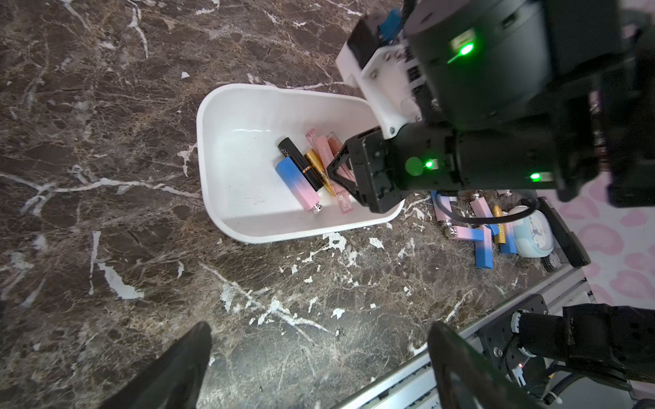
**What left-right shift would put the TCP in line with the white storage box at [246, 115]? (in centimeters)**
Left: 9.1 centimeters.

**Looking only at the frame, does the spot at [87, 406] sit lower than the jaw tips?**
Yes.

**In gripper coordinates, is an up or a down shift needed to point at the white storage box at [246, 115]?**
Up.

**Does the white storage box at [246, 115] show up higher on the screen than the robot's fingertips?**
Yes.

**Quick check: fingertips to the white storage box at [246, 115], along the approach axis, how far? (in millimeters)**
239 millimeters.

